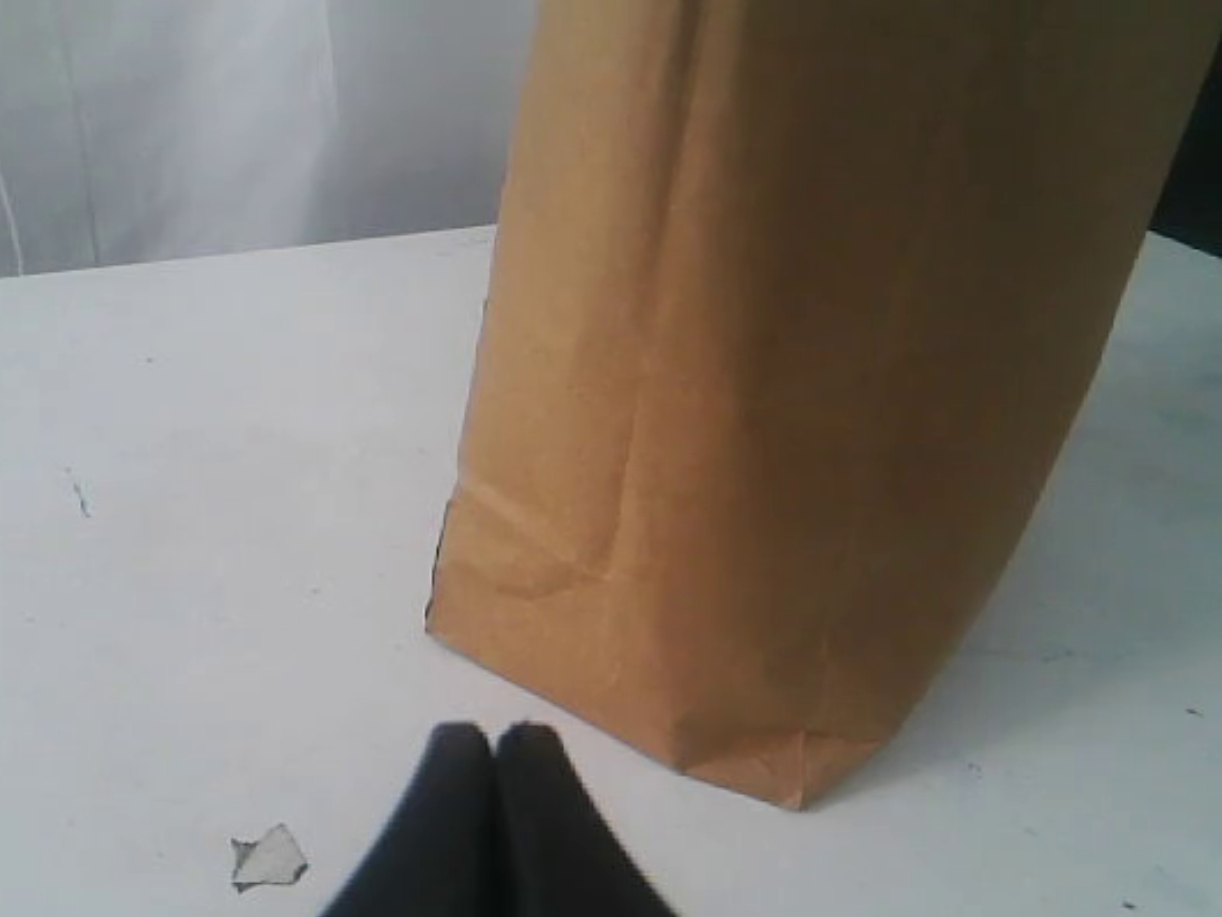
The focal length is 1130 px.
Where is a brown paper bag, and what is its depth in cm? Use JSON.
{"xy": [818, 241], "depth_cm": 25.3}
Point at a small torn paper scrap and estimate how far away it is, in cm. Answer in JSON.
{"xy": [269, 860], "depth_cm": 31.4}
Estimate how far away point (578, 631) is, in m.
0.345
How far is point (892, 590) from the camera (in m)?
0.312
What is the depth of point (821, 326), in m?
0.264
